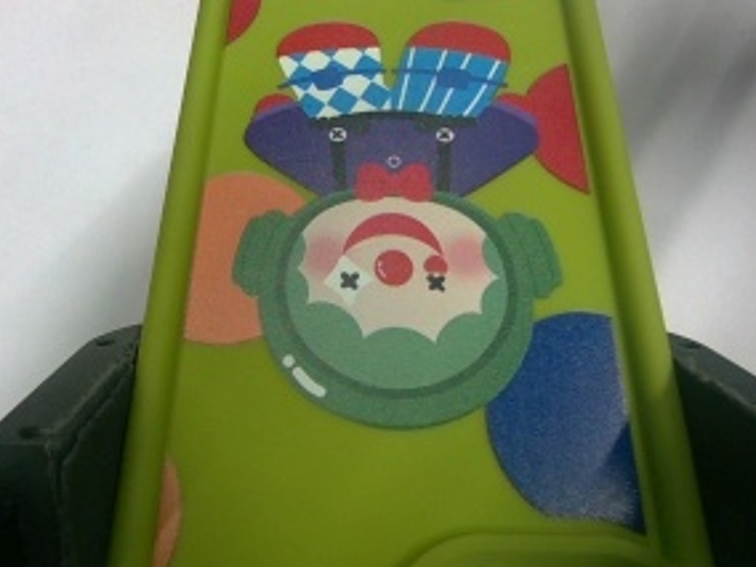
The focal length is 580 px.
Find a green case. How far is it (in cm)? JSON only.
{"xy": [408, 459], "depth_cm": 7.1}
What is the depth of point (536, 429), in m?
0.072
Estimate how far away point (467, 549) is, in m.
0.066
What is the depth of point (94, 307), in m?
0.175
